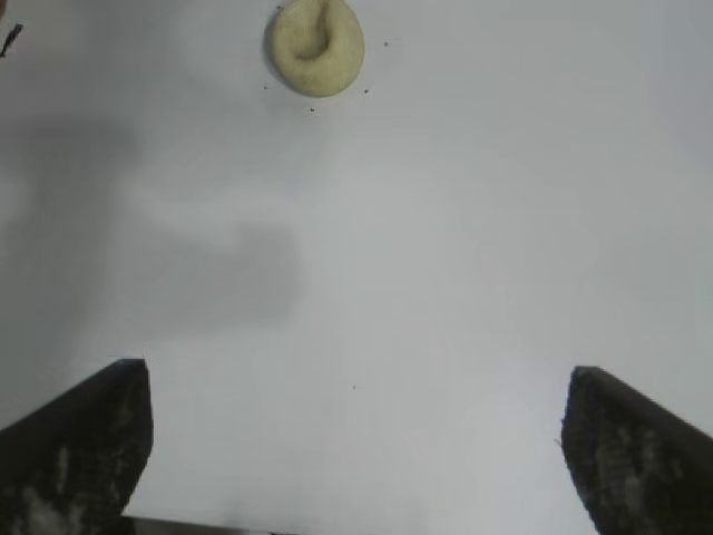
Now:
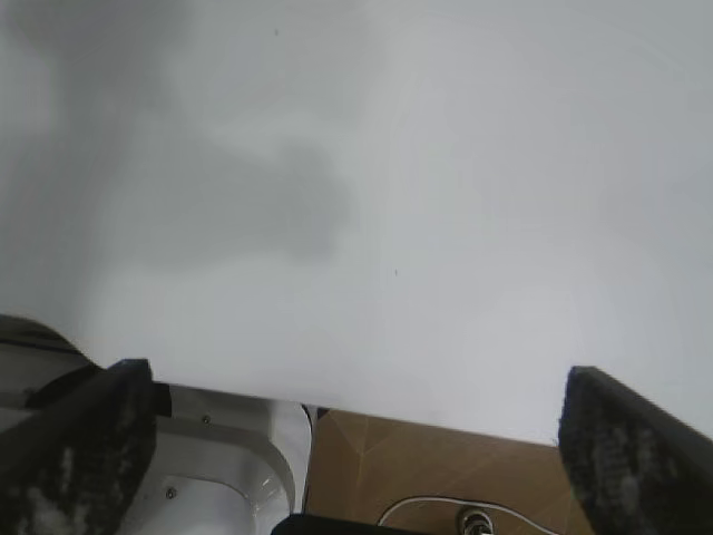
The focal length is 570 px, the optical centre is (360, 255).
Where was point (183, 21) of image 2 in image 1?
[176, 203]
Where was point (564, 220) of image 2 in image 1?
[503, 359]
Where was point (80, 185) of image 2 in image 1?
[79, 344]
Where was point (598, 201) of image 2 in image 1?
[530, 342]
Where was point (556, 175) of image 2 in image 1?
[493, 321]
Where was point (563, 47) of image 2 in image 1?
[489, 217]
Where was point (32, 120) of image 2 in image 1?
[40, 288]
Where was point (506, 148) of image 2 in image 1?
[449, 299]
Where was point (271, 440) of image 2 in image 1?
out of view
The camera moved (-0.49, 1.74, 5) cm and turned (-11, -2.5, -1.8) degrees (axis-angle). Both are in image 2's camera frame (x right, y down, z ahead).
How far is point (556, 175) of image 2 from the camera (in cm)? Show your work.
In image 1: (493, 321)
Lens distortion: small
Corrected for the turn = (493, 321) rotated by (11, 2.5, 1.8) degrees = (518, 216)
Shift in y = 216 − 175 = 41 px
Pixels from centre = 216 − 255 = -39 px
Depth = (focal length × move down − pixels from centre × move ahead) ÷ shift = (570 × 1.74 − (-39) × 5) ÷ 41 = (991.8 − (-195)) ÷ 41 = 1186.8 ÷ 41 = 28.9 cm
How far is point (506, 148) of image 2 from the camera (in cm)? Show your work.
In image 1: (449, 299)
Lens distortion: small
Corrected for the turn = (449, 299) rotated by (11, 2.5, 1.8) degrees = (475, 192)
Shift in y = 192 − 148 = 44 px
Pixels from centre = 192 − 255 = -63 px
Depth = (focal length × move down − pixels from centre × move ahead) ÷ shift = (570 × 1.74 − (-63) × 5) ÷ 44 = (991.8 − (-315)) ÷ 44 = 1306.8 ÷ 44 = 29.7 cm
